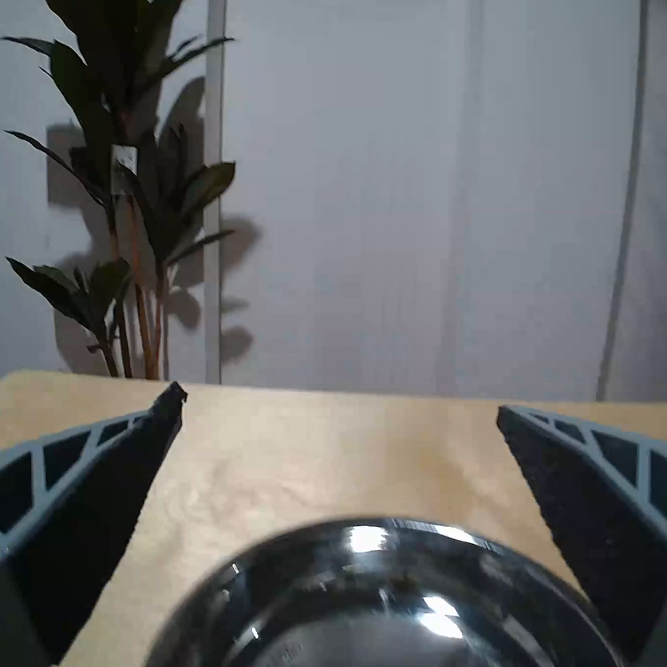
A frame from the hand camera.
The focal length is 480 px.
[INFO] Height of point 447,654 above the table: 0.000 m
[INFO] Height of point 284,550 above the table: 0.036 m
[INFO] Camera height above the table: 0.223 m
